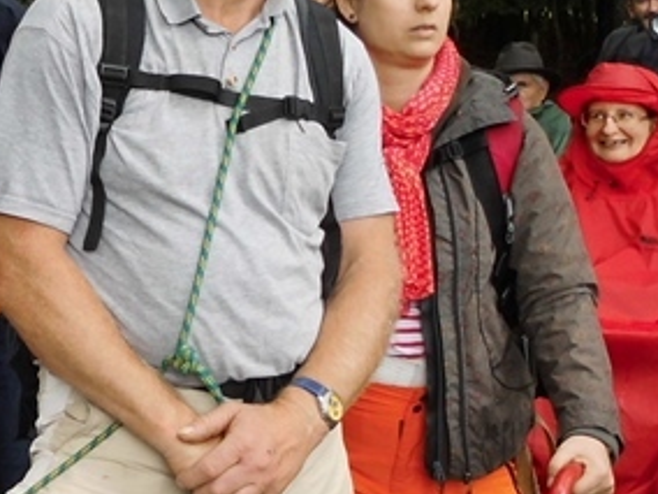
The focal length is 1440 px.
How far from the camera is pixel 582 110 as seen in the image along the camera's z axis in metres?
4.45

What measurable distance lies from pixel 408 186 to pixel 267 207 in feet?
2.19

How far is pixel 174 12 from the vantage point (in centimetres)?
248

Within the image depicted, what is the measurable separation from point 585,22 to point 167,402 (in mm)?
23040

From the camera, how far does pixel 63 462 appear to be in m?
2.40

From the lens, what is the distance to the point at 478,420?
9.76 feet

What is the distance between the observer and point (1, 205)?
92.6 inches

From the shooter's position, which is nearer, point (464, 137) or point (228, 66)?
point (228, 66)

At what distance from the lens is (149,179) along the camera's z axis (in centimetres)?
239

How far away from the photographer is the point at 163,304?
7.97 ft

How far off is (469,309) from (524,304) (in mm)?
176

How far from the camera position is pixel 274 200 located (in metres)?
2.49

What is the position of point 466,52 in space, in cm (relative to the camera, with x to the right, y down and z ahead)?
(229, -323, 2387)

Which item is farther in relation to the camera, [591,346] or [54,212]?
[591,346]

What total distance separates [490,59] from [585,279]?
68.0ft

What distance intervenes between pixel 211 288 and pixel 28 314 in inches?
11.7

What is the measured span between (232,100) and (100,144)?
0.23 meters

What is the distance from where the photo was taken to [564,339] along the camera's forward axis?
308 centimetres

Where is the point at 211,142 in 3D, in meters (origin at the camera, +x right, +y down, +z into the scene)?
(-0.19, -0.17, 2.42)

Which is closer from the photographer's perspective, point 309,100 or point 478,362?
point 309,100

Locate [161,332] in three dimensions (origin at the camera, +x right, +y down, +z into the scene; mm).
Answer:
(-281, 144, 2441)
